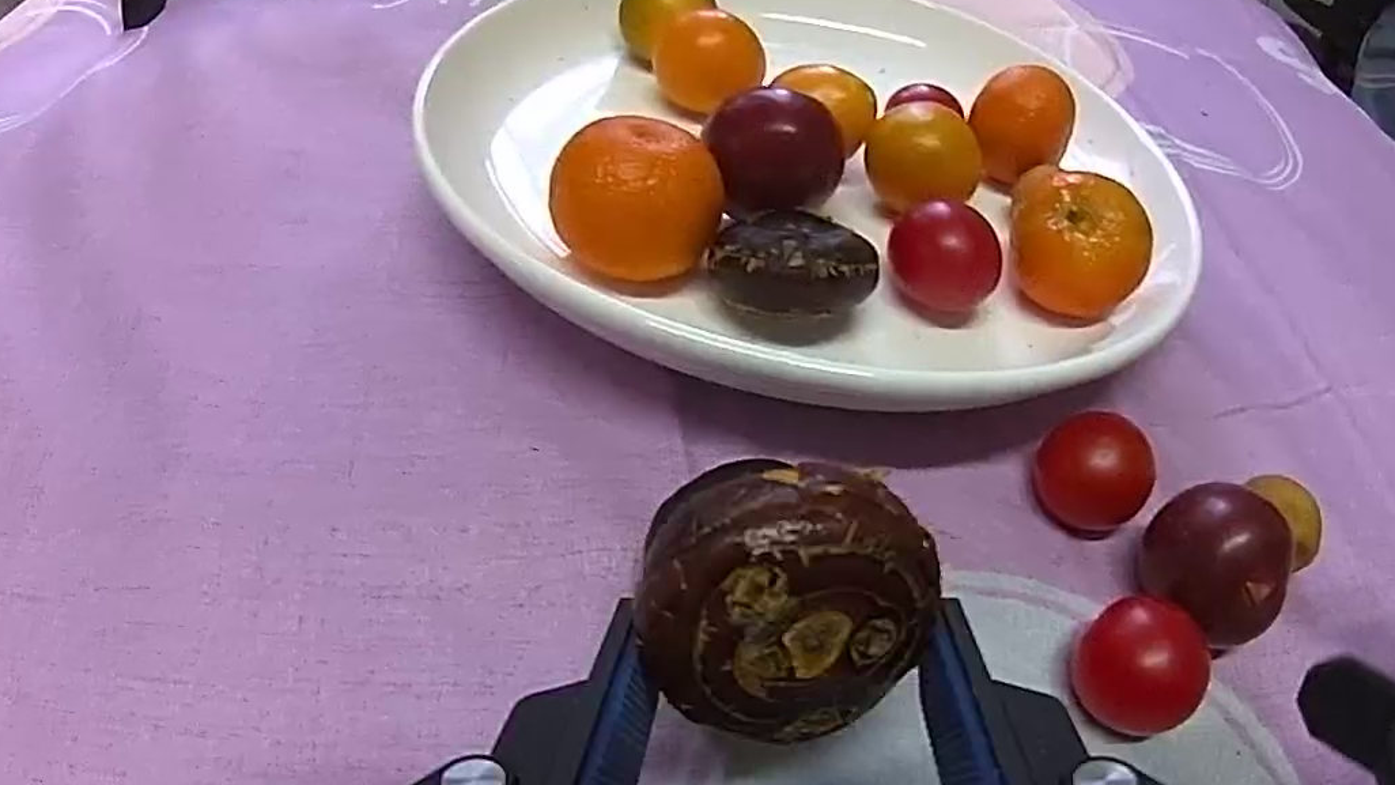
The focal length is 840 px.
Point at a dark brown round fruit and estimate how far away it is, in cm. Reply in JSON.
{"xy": [786, 600], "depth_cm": 10.2}
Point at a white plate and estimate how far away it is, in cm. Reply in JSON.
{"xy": [529, 71], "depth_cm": 27.4}
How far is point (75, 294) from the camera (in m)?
0.186
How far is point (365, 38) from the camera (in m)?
0.289
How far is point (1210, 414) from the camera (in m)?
0.240
